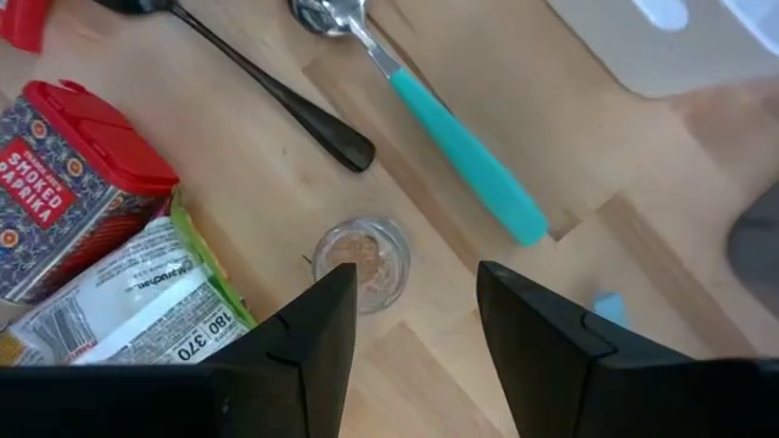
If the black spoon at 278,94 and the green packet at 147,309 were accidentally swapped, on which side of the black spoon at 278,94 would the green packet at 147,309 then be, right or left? Right.
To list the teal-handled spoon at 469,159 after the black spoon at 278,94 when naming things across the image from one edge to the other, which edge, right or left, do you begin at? Left.
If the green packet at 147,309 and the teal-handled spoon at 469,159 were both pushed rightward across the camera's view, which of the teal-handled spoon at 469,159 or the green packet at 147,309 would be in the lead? The teal-handled spoon.
